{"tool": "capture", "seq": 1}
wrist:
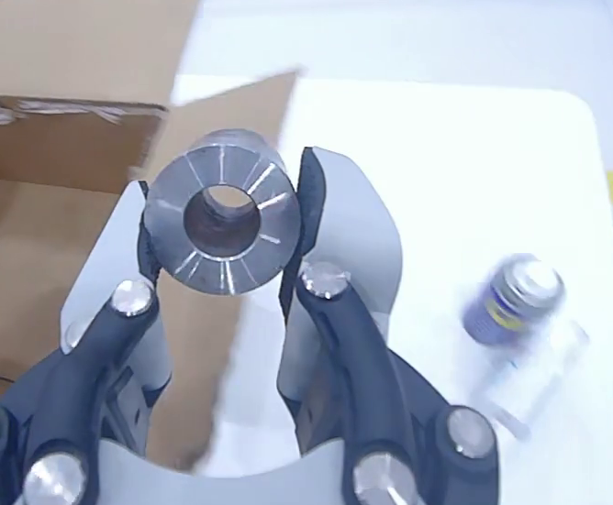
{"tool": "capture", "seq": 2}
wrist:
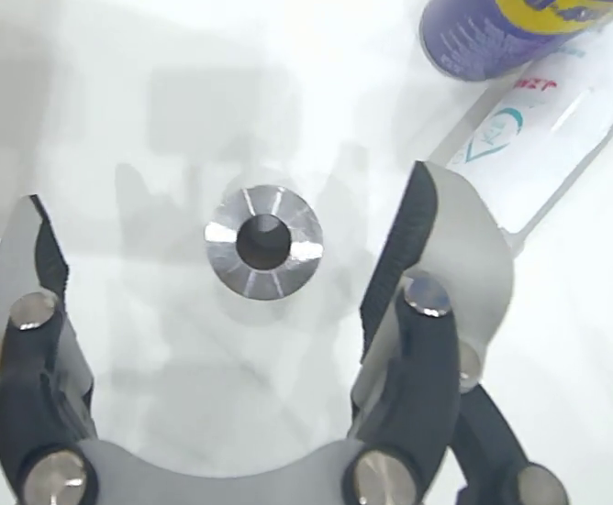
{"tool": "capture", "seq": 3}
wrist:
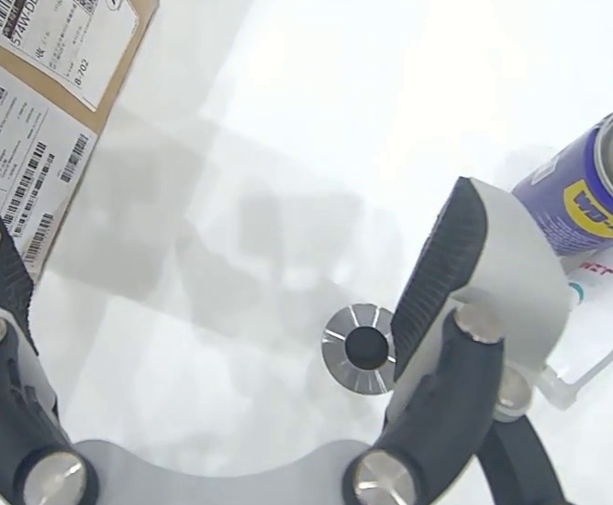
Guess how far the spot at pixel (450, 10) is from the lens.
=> 0.263 m.
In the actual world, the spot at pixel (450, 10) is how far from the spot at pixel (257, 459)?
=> 0.281 m.
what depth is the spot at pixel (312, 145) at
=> 0.268 m.
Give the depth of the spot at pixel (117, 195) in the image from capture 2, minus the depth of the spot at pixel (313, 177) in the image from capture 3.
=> -0.068 m.
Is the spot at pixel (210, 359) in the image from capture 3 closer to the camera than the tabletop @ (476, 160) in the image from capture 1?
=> Yes.
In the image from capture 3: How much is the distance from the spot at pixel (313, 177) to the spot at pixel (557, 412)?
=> 0.165 m.
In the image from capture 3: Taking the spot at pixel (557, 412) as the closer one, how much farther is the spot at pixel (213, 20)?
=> 0.040 m.
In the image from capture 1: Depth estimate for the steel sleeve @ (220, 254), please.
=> 0.116 m.
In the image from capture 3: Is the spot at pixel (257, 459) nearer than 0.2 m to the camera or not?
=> No.
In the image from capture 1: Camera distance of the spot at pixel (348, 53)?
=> 1.371 m.
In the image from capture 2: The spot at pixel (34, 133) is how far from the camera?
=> 0.193 m.
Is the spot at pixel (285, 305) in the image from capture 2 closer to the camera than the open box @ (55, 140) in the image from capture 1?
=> Yes.
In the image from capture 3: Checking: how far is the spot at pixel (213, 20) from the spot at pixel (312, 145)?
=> 0.117 m.
